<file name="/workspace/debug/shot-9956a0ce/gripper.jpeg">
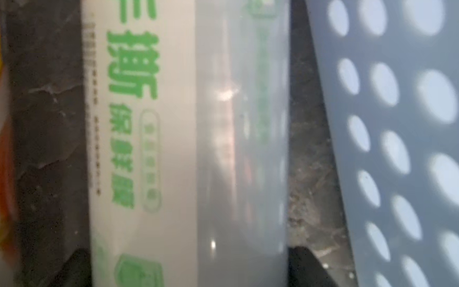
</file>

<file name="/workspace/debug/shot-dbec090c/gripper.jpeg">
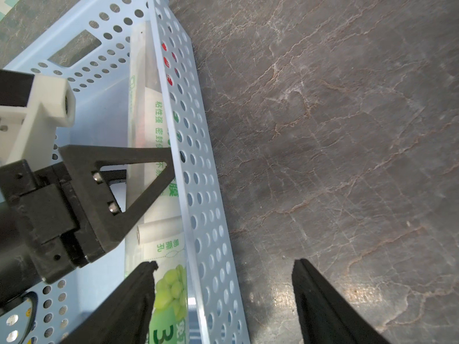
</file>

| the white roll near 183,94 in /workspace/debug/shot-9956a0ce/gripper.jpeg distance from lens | 6.0 centimetres |
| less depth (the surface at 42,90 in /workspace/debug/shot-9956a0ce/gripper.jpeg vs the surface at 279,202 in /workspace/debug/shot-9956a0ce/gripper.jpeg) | the surface at 279,202 in /workspace/debug/shot-9956a0ce/gripper.jpeg |
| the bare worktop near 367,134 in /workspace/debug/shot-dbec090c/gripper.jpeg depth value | 16.1 centimetres |
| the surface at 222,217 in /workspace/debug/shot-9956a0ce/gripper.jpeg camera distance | 6.7 centimetres |
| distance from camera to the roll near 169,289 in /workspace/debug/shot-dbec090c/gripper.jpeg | 14.5 centimetres |
